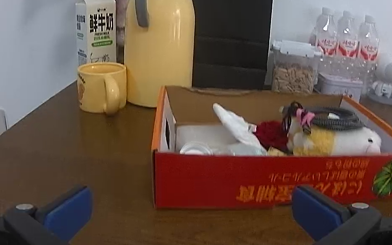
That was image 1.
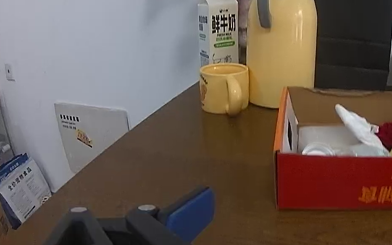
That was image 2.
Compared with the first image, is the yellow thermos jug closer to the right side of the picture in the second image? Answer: yes
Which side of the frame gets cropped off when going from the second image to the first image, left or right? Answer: left
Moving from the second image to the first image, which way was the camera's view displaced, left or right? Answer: right
